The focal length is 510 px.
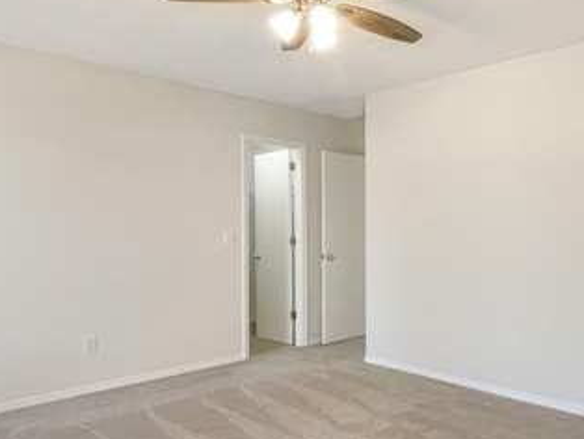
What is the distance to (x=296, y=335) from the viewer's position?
5.46 m

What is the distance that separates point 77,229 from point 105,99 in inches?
38.9

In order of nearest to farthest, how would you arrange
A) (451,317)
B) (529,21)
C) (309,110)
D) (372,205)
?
(529,21), (451,317), (372,205), (309,110)

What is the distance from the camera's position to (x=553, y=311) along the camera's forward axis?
3.15 metres

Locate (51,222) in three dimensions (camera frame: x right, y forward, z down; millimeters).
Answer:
(-1614, 4101, 73)

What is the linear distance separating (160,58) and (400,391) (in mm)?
2945

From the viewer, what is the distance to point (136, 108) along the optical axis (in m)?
4.51

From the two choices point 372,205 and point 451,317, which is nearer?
point 451,317

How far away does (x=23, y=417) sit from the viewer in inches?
144

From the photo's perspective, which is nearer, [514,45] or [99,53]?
[514,45]

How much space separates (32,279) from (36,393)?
0.80 m

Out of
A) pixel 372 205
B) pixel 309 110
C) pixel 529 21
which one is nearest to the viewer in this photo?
pixel 529 21

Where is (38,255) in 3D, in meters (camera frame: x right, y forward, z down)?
(-1.69, 4.04, 0.30)

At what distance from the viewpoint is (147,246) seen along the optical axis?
4488mm

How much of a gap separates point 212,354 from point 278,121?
7.53 ft

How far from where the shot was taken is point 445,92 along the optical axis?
4046 millimetres

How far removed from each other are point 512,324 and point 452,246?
2.63 ft

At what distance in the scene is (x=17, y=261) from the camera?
396 cm

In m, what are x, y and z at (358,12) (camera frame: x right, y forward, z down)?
(0.33, 2.50, -0.93)

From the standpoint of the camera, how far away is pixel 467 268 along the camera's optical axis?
3776 mm

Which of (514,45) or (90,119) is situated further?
(90,119)

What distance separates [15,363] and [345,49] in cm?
309

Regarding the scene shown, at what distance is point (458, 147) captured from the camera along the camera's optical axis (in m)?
3.91
